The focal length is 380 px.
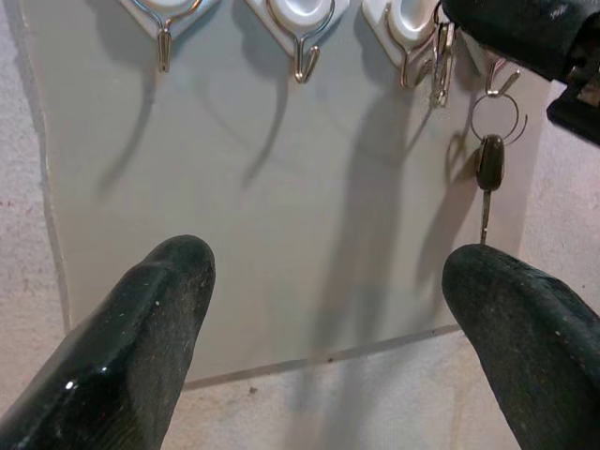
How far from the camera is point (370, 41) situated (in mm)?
203

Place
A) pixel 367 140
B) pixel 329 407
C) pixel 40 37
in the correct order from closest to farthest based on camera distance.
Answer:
1. pixel 40 37
2. pixel 367 140
3. pixel 329 407

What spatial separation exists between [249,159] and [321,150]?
40 millimetres

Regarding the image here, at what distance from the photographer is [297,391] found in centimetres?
25.5

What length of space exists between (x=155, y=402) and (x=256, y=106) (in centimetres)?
15.4

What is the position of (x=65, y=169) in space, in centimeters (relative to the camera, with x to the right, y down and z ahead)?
(-10.7, -2.3, 17.2)

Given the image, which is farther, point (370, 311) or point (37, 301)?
point (370, 311)

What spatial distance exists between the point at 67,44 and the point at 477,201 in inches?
9.81

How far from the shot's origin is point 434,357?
0.968 ft

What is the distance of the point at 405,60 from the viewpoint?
213 millimetres

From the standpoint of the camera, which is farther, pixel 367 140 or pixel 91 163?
pixel 367 140

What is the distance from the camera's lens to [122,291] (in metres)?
0.069

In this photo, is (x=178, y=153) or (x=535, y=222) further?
(x=535, y=222)

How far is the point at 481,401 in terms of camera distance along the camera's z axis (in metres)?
0.333

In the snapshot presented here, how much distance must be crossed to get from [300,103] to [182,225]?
0.288ft

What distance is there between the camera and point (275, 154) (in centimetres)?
20.3

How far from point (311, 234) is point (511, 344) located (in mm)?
154

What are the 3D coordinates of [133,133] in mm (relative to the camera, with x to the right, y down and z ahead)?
(-78, -40, 177)

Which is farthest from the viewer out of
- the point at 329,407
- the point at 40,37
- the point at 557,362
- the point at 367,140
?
the point at 329,407

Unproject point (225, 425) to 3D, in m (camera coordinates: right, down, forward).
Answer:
(-0.049, 0.130, 0.241)

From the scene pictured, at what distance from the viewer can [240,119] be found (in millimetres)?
192

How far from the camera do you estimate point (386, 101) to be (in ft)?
0.712

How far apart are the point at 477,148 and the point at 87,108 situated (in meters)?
0.225
